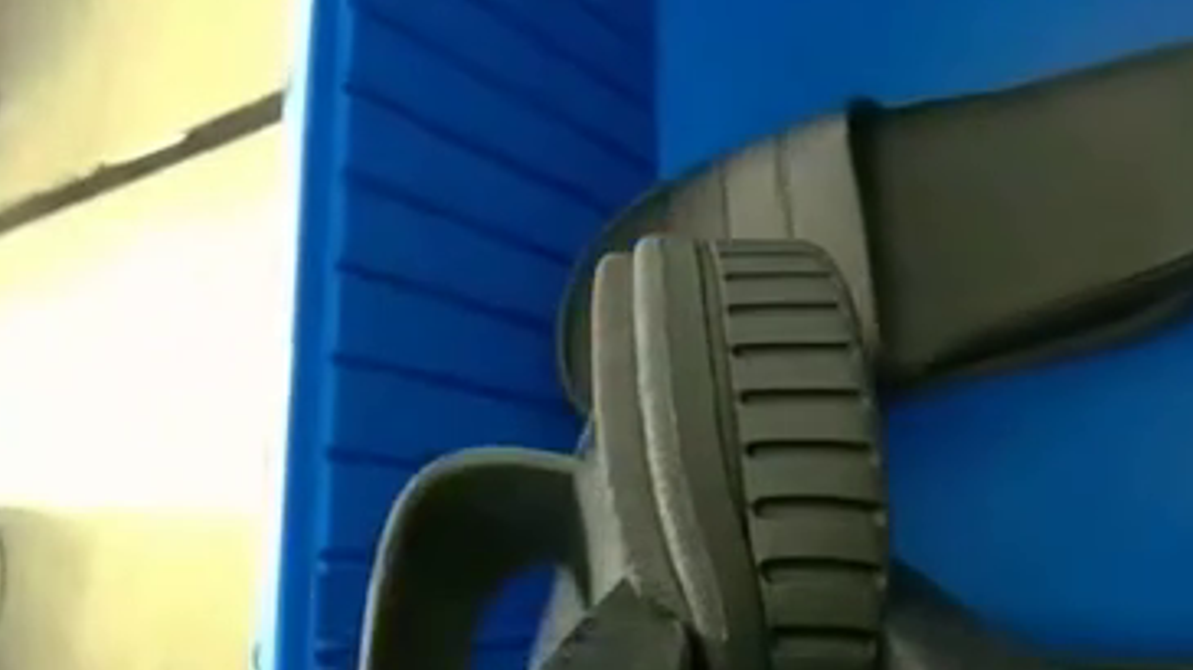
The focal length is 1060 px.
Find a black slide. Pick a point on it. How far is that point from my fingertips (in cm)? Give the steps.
Where the fingertips would meet: at (784, 604), depth ≈ 11.0 cm
Black slide: at (1031, 214), depth ≈ 34.8 cm
Ahead = object depth − fingertip depth = 34.8 − 11.0 = 23.8 cm
Right of the fingertips ≈ 10.3 cm
Down from the fingertips ≈ -8.6 cm
Straight-line distance = √(ahead² + right² + down²) = √(23.8² + 10.3² + (-8.6)²) = 27.3 cm
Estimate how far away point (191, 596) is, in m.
2.15
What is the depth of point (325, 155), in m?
0.36
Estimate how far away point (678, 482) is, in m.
0.09
